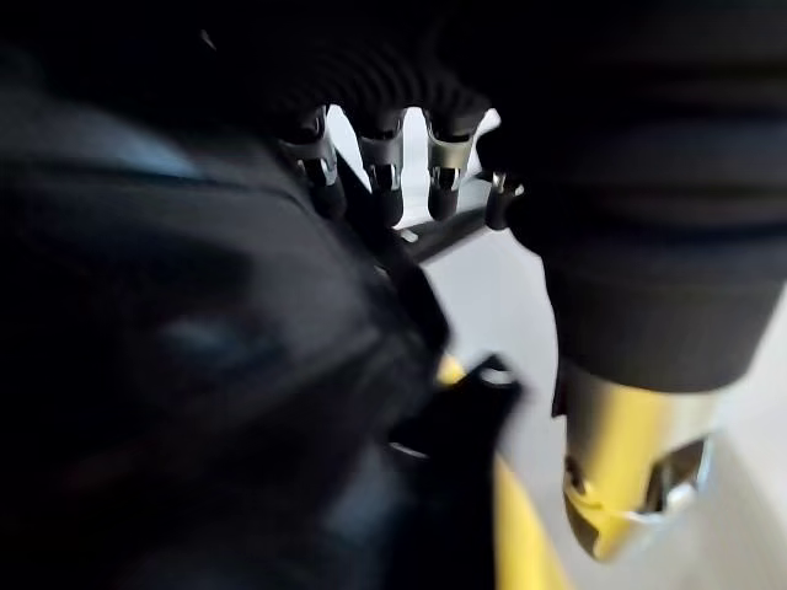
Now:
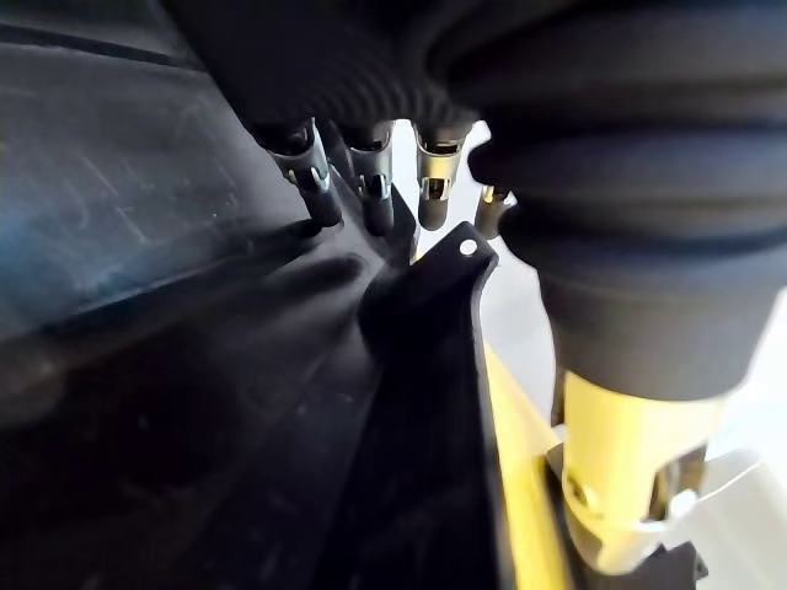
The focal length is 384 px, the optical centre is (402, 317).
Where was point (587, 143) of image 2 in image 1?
on the gripper
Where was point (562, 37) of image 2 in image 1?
on the gripper
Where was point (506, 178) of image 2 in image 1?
on the gripper
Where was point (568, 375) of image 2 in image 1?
on the gripper
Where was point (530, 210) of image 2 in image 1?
on the gripper
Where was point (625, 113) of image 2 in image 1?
on the gripper
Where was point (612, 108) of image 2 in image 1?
on the gripper
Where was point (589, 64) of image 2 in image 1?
on the gripper
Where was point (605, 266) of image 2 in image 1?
on the gripper
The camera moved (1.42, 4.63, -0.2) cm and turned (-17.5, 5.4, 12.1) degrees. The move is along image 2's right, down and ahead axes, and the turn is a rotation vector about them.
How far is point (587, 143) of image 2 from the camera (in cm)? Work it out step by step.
In image 1: it moves with the camera, so can't triangulate
Depth ≈ 5.0 cm
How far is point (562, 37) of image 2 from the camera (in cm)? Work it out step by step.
In image 1: it moves with the camera, so can't triangulate
Depth ≈ 4.4 cm
